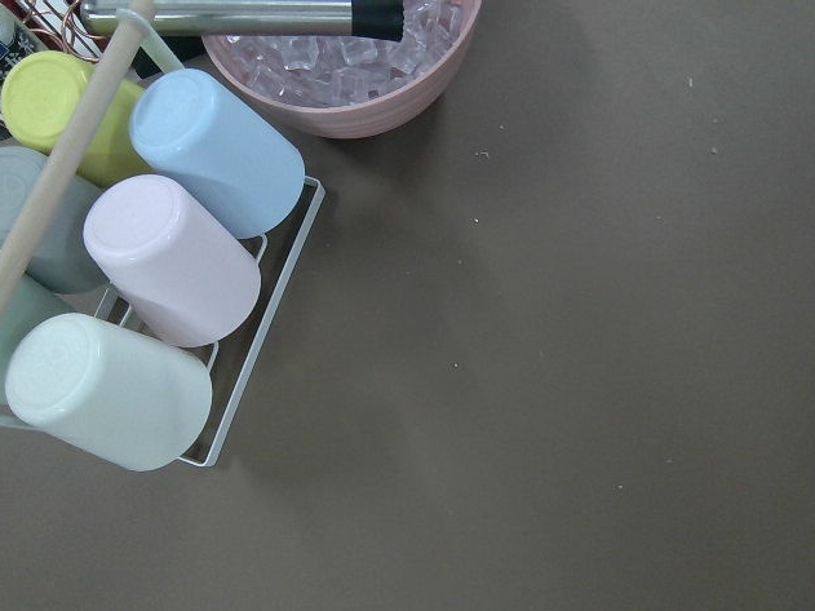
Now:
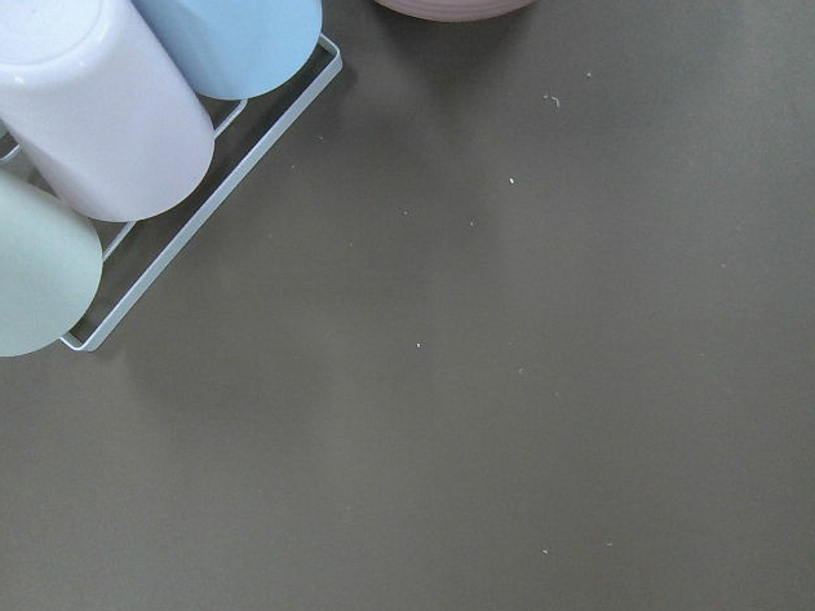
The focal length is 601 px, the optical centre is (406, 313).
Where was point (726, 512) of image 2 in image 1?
[750, 399]
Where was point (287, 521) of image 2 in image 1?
[407, 540]
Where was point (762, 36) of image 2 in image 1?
[614, 52]
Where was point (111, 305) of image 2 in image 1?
[216, 424]
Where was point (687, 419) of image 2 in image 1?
[685, 339]
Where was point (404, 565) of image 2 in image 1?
[513, 540]
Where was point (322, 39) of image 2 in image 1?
[306, 179]
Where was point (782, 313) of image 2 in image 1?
[720, 233]
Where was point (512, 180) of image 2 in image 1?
[476, 220]
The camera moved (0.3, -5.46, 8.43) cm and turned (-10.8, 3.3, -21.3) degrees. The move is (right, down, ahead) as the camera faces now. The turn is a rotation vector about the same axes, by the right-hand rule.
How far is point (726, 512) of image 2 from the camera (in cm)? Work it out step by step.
Match in image 1: (750, 399)
Lens distortion: small
Without the rotation = (750, 399) rotated by (10.8, -3.3, 21.3) degrees = (667, 393)
Shift in y = 393 - 512 = -119 px
Pixels from centre = 393 - 313 = 80 px
Depth = (focal length * move down - pixels from centre * move ahead) / shift = (601 * (-5.46) - 80 * 8.43) / (-119) = (-3281.46 - 674.4) / (-119) = -3955.86 / (-119) = 33.2 cm
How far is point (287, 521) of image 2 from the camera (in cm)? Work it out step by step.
Match in image 1: (407, 540)
Lens distortion: small
Without the rotation = (407, 540) rotated by (10.8, -3.3, 21.3) degrees = (315, 401)
Shift in y = 401 - 521 = -120 px
Pixels from centre = 401 - 313 = 88 px
Depth = (focal length * move down - pixels from centre * move ahead) / shift = (601 * (-5.46) - 88 * 8.43) / (-120) = (-3281.46 - 741.84) / (-120) = -4023.3 / (-120) = 33.5 cm
